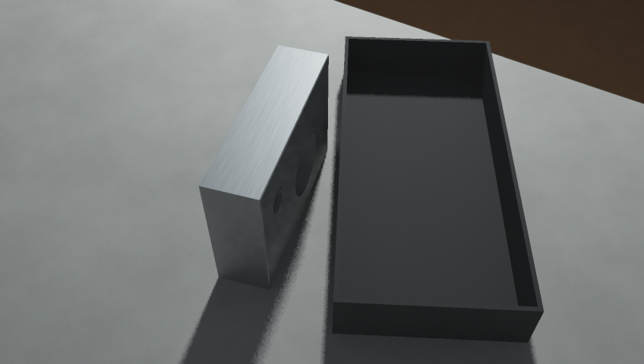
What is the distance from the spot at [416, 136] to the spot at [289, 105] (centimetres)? Roughly 11.1 cm.
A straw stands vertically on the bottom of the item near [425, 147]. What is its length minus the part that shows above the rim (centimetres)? Roughly 2.7 cm.
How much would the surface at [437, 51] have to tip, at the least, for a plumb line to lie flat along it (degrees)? Roughly 0°.
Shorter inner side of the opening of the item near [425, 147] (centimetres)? Roughly 8.8 cm.
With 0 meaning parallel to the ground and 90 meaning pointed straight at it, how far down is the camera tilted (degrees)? Roughly 49°.
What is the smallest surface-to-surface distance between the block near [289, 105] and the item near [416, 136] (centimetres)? Roughly 0.8 cm.
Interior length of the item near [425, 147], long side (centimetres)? Roughly 19.2 cm.
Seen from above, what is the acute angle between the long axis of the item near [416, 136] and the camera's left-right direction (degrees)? Roughly 87°.
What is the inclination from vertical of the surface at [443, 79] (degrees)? Roughly 90°.
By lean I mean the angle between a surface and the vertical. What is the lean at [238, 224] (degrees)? Roughly 0°.
